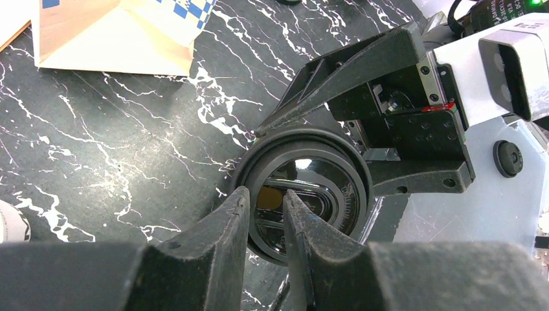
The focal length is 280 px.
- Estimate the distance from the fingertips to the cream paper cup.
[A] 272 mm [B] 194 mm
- [B]
